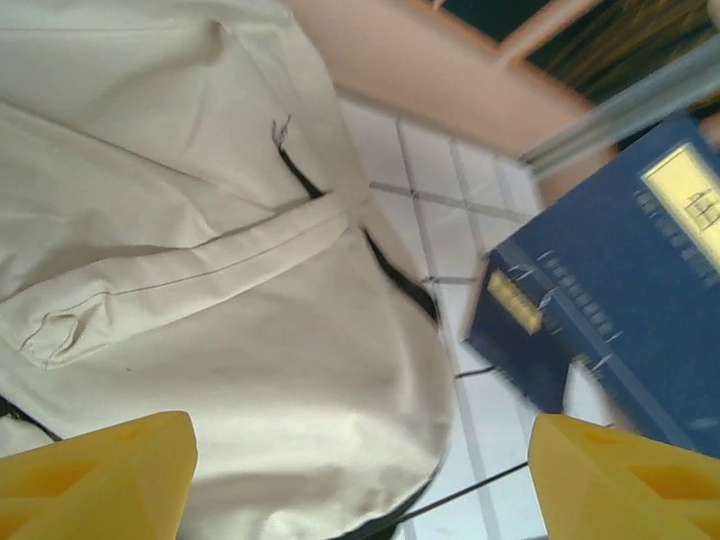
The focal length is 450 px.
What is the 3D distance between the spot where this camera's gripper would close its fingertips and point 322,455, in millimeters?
181

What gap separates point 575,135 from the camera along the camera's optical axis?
68.4cm

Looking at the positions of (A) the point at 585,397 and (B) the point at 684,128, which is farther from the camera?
(A) the point at 585,397

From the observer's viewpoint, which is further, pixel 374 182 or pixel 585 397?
pixel 585 397

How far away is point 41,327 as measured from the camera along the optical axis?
8.14 inches

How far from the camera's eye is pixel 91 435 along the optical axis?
0.260 feet

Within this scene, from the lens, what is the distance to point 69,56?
256 millimetres

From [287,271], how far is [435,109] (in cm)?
36.3

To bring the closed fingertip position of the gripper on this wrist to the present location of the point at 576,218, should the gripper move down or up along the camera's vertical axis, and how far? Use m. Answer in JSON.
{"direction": "up", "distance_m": 0.060}

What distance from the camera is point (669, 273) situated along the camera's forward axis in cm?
20.3

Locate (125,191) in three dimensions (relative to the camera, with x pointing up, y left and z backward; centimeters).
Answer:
(4.6, 13.1, -25.0)

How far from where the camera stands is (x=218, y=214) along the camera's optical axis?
0.28 meters

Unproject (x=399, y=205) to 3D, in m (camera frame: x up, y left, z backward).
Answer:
(0.071, -0.044, -0.471)

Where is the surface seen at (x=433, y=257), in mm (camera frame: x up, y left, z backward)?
(17, -81, -476)

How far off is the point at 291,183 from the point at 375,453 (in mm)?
197

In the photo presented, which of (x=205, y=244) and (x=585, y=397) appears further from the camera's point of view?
(x=585, y=397)

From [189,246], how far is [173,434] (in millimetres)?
201

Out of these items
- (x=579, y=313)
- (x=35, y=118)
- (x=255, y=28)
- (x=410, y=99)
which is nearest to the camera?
(x=579, y=313)

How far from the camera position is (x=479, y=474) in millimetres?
414

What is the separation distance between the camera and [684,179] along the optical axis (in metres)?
0.21

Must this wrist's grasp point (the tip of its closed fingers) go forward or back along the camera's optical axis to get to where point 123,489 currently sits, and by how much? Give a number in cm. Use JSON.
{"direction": "back", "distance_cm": 2.5}

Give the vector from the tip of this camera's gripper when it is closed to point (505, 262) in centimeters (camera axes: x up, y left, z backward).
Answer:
(3.9, -6.8, -11.5)

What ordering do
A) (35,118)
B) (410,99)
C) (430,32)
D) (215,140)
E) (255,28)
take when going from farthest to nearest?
(410,99)
(430,32)
(255,28)
(215,140)
(35,118)

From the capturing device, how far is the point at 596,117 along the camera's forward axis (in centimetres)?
65.7

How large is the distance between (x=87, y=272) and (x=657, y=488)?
24.2cm

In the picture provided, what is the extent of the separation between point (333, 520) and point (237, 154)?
9.13 inches

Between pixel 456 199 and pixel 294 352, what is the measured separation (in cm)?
33.9
